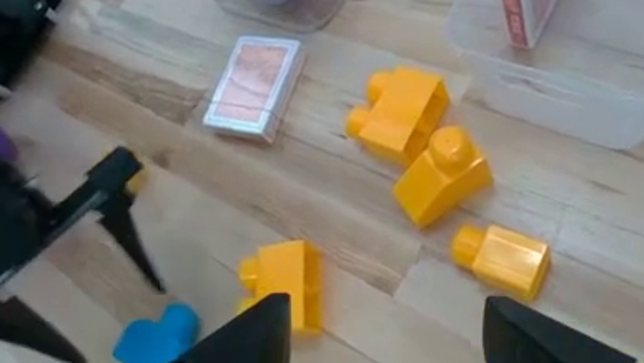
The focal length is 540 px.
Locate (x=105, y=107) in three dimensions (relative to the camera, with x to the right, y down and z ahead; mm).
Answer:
(-224, -76, 577)

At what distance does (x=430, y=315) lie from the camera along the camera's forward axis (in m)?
0.36

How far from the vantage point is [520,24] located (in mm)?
380

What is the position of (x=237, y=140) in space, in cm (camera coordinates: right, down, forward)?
(-7.5, -3.5, 48.7)

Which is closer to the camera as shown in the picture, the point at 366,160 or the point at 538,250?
the point at 538,250

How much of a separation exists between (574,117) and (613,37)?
87mm

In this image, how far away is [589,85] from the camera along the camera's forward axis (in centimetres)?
37.8

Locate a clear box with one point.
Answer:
(611, 24)

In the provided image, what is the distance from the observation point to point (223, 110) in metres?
0.48

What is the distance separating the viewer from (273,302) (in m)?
0.10

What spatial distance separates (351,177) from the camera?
42.6 centimetres

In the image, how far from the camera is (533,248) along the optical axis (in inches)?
12.64

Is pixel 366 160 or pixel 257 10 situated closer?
pixel 366 160

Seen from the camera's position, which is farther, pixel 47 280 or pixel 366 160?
pixel 47 280

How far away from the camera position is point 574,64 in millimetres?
389

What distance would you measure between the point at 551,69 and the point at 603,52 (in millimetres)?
35

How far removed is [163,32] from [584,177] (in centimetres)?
43.4

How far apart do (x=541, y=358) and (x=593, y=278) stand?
0.946 ft
